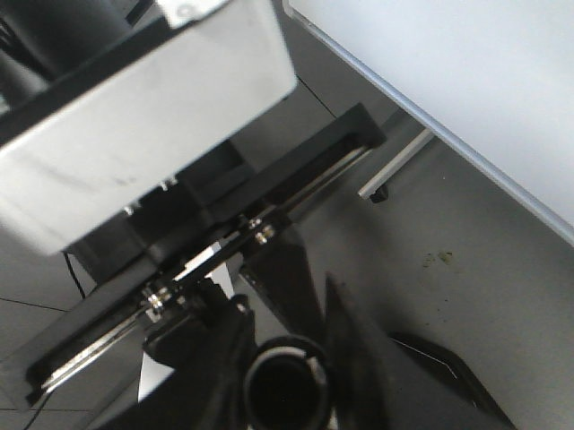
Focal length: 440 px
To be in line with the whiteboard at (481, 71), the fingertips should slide 17.3 cm to the right.
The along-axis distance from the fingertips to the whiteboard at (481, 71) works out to 32.3 cm.
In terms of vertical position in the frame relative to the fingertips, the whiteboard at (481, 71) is further up.
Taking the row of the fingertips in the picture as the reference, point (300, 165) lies above it.
